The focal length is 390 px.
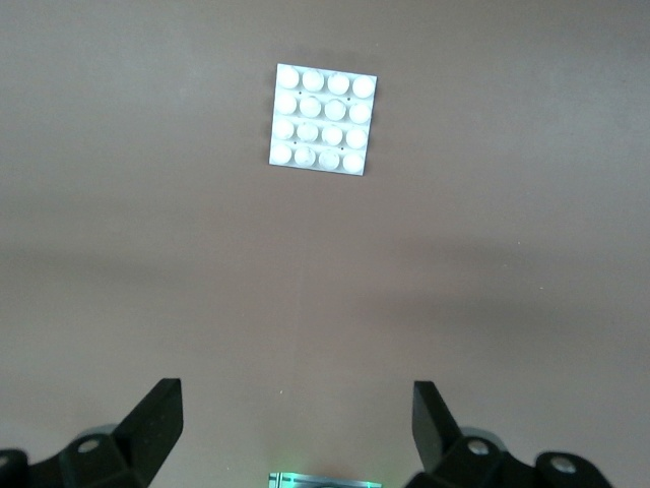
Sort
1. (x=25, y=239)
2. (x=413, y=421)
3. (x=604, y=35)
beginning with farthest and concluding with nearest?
(x=25, y=239) > (x=604, y=35) > (x=413, y=421)

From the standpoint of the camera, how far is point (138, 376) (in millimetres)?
627

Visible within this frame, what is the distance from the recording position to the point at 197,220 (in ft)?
1.84

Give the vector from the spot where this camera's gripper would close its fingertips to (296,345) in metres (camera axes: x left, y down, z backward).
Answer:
(0.038, 0.094, -0.442)

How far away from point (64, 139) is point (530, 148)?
0.64m

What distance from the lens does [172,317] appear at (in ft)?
1.97

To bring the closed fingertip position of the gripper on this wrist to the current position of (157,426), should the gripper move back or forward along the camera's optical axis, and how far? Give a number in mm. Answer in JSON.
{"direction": "back", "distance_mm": 36}

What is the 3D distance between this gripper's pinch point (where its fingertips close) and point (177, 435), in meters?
0.06

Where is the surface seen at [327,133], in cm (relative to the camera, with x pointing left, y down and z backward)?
(0.0, -14.8, -51.9)

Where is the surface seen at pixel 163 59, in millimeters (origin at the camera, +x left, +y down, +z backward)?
(214, -242, -507)

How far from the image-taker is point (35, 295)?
1.953 ft

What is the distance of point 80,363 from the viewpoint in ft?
2.04

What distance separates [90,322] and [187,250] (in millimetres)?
201

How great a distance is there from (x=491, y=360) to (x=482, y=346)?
0.03 m

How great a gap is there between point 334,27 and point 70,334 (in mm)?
597

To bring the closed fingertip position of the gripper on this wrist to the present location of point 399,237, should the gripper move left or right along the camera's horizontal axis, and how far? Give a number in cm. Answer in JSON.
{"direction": "right", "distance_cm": 11.3}

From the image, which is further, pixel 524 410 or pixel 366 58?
pixel 524 410

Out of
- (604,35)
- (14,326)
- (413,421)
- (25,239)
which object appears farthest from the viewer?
(14,326)

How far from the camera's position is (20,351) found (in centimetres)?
62.0

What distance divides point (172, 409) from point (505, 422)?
640 mm

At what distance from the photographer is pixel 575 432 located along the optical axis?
2.072 feet

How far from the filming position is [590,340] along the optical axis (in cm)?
59.0

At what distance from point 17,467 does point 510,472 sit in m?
0.13

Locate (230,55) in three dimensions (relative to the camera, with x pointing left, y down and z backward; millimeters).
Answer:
(126, -245, -504)

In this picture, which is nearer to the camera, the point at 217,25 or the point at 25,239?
the point at 217,25

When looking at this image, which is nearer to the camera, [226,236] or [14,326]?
[226,236]

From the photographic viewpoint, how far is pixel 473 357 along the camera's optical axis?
603 mm
